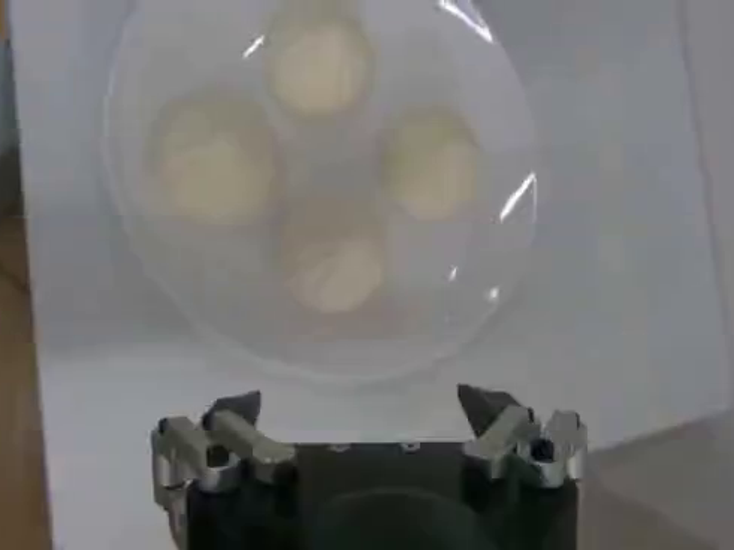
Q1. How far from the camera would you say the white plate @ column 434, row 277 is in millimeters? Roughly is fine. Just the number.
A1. 371

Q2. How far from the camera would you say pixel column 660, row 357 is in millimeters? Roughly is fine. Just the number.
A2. 440

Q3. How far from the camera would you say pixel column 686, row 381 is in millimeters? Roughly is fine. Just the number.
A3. 448

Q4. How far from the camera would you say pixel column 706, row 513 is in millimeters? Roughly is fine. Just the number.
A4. 452

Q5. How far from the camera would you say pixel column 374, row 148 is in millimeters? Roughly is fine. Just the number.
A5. 360

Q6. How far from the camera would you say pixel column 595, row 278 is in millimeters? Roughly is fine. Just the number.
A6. 424

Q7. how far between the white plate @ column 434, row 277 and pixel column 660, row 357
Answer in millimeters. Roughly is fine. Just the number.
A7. 230

